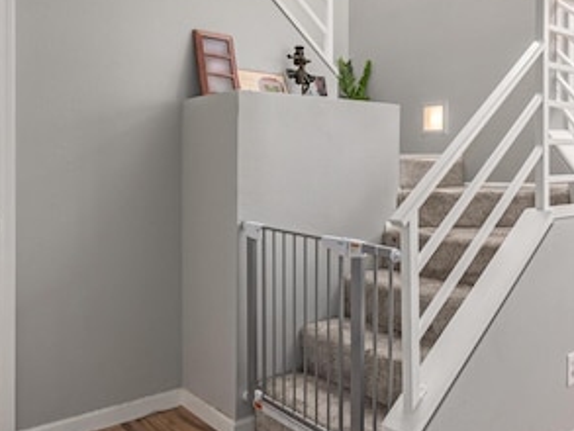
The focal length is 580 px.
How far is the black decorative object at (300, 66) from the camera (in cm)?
325.6
